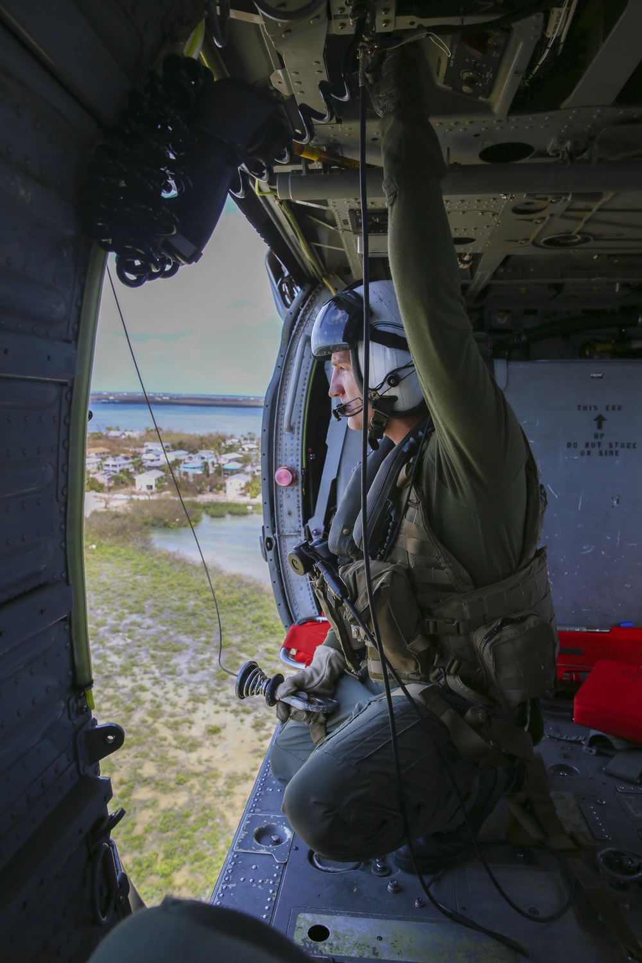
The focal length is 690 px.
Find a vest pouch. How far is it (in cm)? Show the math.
Position in the image: (390, 619)
Endpoints: (361, 560), (416, 681)
Apparent size = √((416 - 361)² + (681 - 560)²) = 133 px
True size ≈ 24.3 cm
Distance from the camera = focal length · true size / apparent size = 690 · 24.3 / 133 = 126.1 cm
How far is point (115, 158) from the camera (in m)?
0.979
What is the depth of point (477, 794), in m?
1.353
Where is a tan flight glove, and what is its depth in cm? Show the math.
Position in the image: (314, 685)
Endpoints: (298, 721), (330, 647)
Apparent size = √((330 - 298)² + (721 - 647)²) = 81 px
True size ≈ 19.2 cm
Distance from the camera = focal length · true size / apparent size = 690 · 19.2 / 81 = 163.6 cm
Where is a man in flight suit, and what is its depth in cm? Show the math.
Position in the image: (455, 515)
Endpoints: (386, 850), (403, 47)
Apparent size = √((403 - 386)² + (850 - 47)²) = 803 px
True size ≈ 138.3 cm
Distance from the camera = focal length · true size / apparent size = 690 · 138.3 / 803 = 118.8 cm
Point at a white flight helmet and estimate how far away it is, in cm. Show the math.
Position in the image: (381, 345)
Endpoints: (338, 294), (416, 412)
Apparent size = √((416 - 338)² + (412 - 294)²) = 141 px
True size ≈ 29.5 cm
Distance from the camera = focal length · true size / apparent size = 690 · 29.5 / 141 = 144.4 cm
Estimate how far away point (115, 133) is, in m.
0.986
